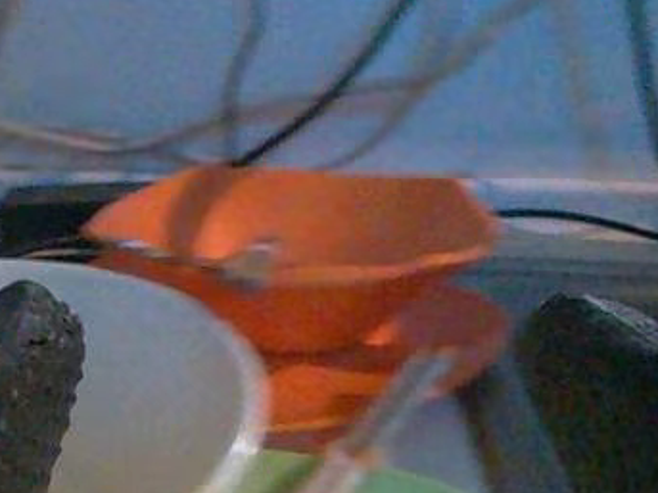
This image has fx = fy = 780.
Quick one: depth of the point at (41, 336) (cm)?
8.6cm.
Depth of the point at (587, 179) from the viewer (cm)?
53.7cm.
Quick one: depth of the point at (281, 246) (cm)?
42.9cm.
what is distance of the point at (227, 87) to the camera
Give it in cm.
50.3cm.
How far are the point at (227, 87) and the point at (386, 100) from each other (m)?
0.104m.
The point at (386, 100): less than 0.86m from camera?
Yes.
